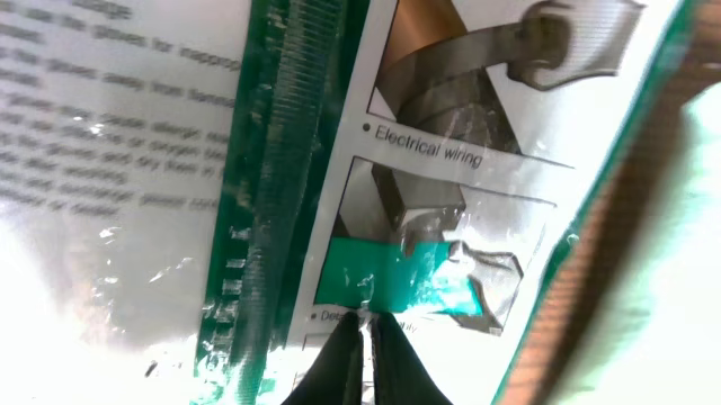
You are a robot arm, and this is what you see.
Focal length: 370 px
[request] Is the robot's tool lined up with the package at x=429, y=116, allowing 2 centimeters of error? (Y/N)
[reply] N.
